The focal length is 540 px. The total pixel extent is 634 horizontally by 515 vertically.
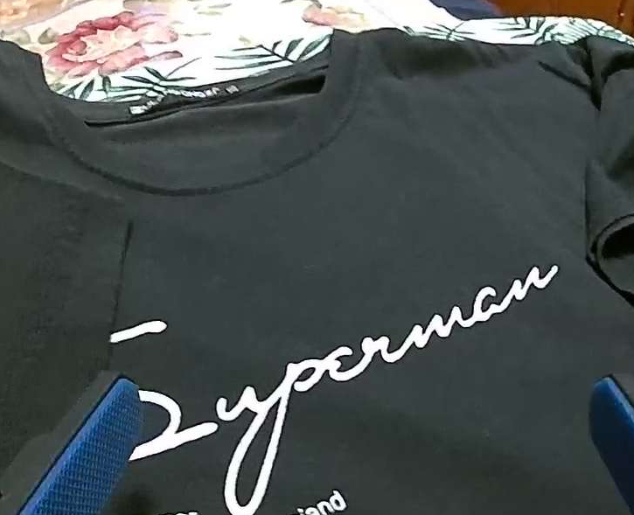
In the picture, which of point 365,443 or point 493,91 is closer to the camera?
point 365,443

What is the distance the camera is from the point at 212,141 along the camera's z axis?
0.239 metres

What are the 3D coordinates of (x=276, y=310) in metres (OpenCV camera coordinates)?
(-0.013, 0.017, 0.174)

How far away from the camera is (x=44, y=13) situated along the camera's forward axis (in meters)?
0.963

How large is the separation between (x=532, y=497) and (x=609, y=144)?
0.608 feet

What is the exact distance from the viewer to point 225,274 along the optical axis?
182 millimetres

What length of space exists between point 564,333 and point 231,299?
0.380ft

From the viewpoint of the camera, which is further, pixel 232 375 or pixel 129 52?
pixel 129 52

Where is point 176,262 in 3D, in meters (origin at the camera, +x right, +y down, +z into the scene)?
(-0.049, 0.002, 0.182)

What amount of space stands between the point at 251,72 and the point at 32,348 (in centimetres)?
20.6

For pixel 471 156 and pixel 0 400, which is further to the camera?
pixel 471 156

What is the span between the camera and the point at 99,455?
0.090 m

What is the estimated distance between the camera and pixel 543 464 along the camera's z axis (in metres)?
0.143

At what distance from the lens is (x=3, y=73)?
19.2 centimetres

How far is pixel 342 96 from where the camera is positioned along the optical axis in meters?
0.260

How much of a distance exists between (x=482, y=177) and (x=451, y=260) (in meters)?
0.054

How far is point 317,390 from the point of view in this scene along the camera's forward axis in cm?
15.6

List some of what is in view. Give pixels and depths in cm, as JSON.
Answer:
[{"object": "black T-shirt", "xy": [360, 185], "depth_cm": 22.0}]
